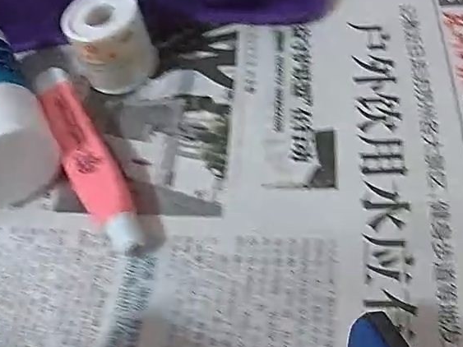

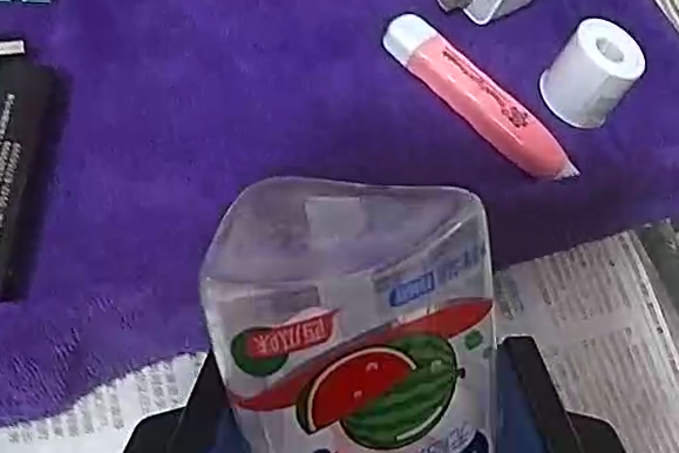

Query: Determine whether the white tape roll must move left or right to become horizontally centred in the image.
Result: left
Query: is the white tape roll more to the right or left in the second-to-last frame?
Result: left
